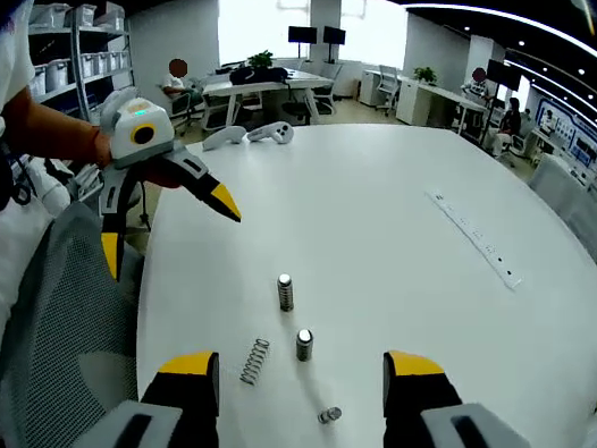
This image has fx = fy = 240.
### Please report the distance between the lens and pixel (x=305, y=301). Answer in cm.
approx. 28.6 cm

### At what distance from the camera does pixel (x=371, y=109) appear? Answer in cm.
approx. 397.9 cm

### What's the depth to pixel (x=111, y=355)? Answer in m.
approx. 0.206 m

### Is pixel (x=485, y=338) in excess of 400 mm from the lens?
no

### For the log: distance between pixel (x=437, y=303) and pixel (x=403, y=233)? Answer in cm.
approx. 14.1 cm

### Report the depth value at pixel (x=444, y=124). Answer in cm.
approx. 332.3 cm

